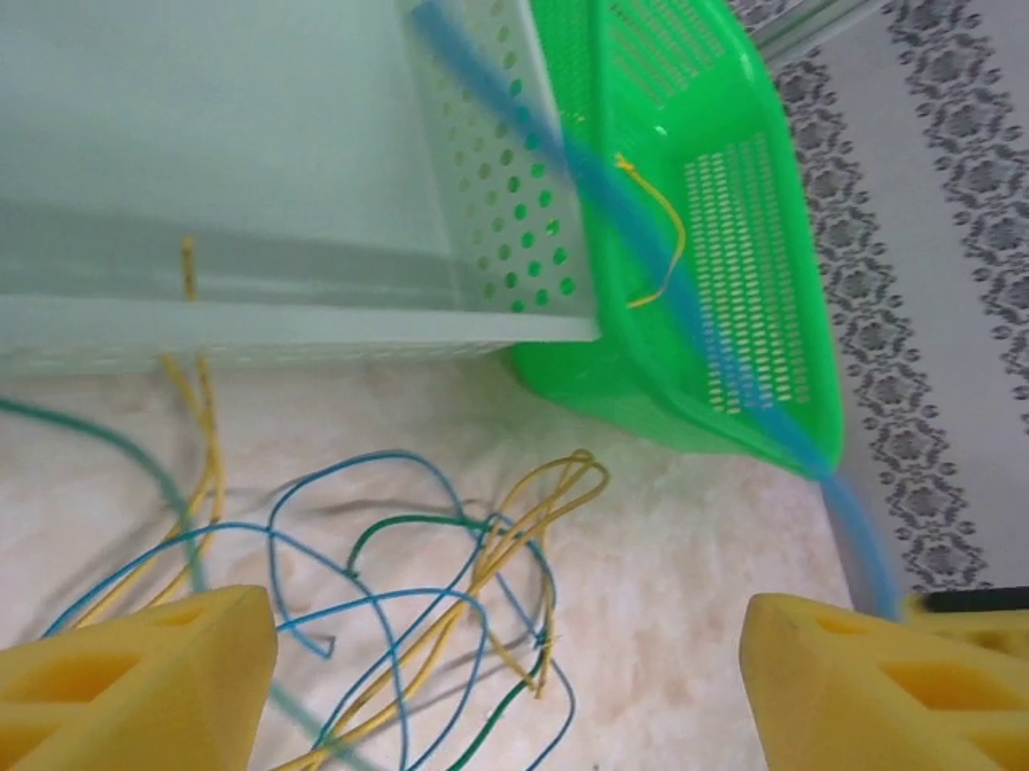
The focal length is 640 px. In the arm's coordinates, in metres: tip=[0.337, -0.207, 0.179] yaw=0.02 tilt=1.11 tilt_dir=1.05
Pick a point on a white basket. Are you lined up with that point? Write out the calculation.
White basket: at (365, 216)
Going straight down, the gripper lands at: (137, 646)
Gap right in the picture ≈ 0.056 m
Gap up in the picture ≈ 0.196 m
Picture right, in the arm's axes = (cos(yaw), sin(yaw)) = (cos(0.02), sin(0.02)) = (1.000, 0.020)
Picture up, in the arm's axes = (-sin(yaw), cos(yaw)) = (-0.020, 1.000)
Move = gap right × picture right + gap up × picture up = 0.056 × (1.000, 0.020) + 0.196 × (-0.020, 1.000) = (0.052, 0.197) m
Goal = tip + move = (0.337, -0.207) + (0.052, 0.197) = (0.389, -0.010) m
Distance to move = √(0.052² + 0.197²) = 0.204 m
Lined up (within 0.02 m)? 0.204 ≥ 0.02, so no
